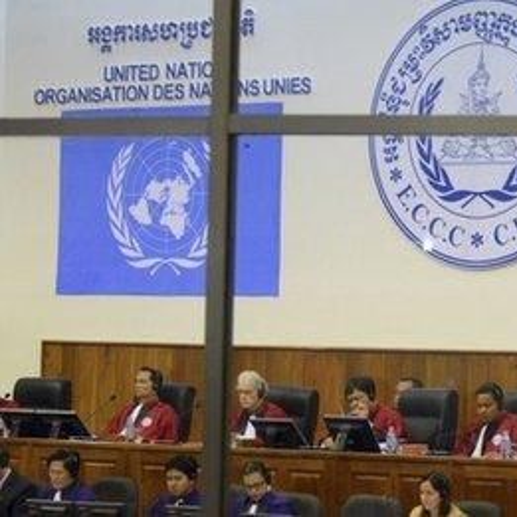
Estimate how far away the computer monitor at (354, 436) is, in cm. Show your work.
Opposite edges: (323, 417), (379, 451)
Physical size across the line of sight ~ 29.6 cm
Apparent size = sqrt((379 - 323)**2 + (451 - 417)**2) = 66 px
Focal length ~ 3090 px
Distance from the camera = focal length * physical size / apparent size = 3090 * 29.6 / 66 = 1385.8 cm
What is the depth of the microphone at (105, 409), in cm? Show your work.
Opposite edges: (118, 394), (90, 437)
Physical size across the line of sight ~ 22.6 cm
Apparent size = sqrt((118 - 90)**2 + (437 - 394)**2) = 51 px
Distance from the camera = focal length * physical size / apparent size = 3090 * 22.6 / 51 = 1369.3 cm
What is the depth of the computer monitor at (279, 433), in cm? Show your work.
Opposite edges: (255, 437), (306, 438)
Physical size across the line of sight ~ 20.4 cm
Apparent size = sqrt((306 - 255)**2 + (438 - 437)**2) = 51 px
Distance from the camera = focal length * physical size / apparent size = 3090 * 20.4 / 51 = 1236.0 cm
